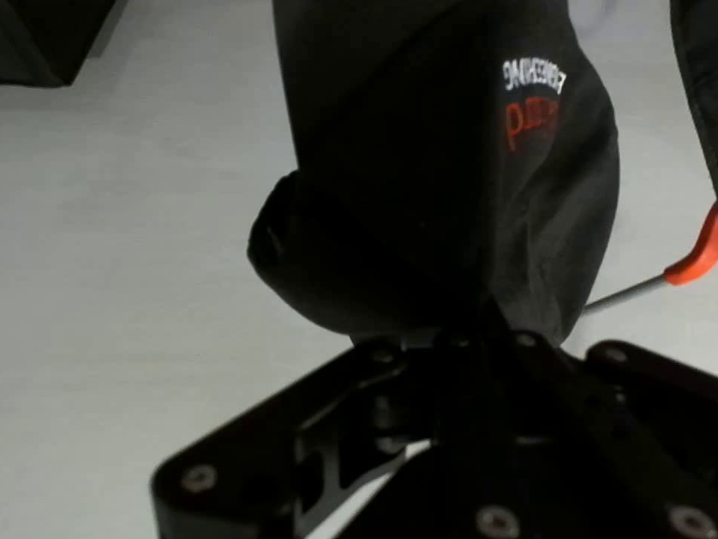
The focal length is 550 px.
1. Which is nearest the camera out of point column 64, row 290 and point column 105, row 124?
Point column 64, row 290
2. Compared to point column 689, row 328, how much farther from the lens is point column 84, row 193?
19.3cm
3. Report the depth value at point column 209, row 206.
83.8cm
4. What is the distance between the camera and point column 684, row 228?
74.8cm
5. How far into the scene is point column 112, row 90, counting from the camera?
98.7cm
